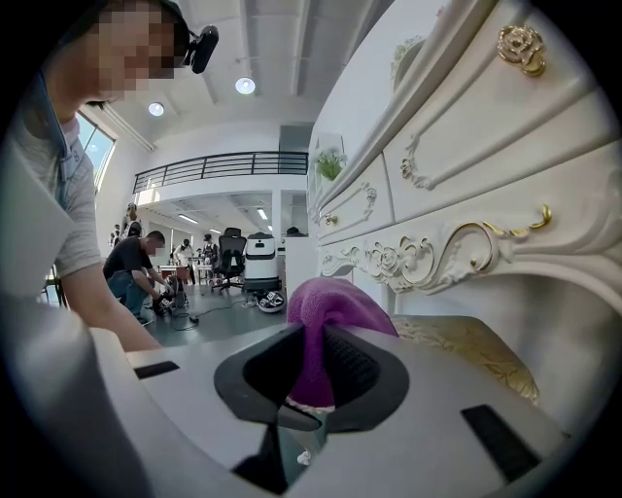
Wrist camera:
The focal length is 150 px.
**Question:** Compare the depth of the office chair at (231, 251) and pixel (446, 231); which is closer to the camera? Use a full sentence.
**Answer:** Of the office chair at (231, 251) and pixel (446, 231), the lower depth value goes to pixel (446, 231).

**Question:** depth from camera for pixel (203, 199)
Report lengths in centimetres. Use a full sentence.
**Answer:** Relative to the camera, pixel (203, 199) sits at a depth of 346.8 centimetres.

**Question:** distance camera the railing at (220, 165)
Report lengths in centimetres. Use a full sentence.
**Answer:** Measured from the camera, the railing at (220, 165) is 329.7 centimetres away.

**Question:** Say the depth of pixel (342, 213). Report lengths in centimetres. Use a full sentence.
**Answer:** Pixel (342, 213) appears at a camera distance of 34.4 centimetres.

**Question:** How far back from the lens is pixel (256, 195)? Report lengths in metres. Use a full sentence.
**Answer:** Pixel (256, 195) lies at roughly 3.624 metres from the camera.

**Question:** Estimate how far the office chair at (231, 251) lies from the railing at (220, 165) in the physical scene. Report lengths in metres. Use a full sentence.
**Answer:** The straight-line distance between the railing at (220, 165) and the office chair at (231, 251) is 2.743 metres.

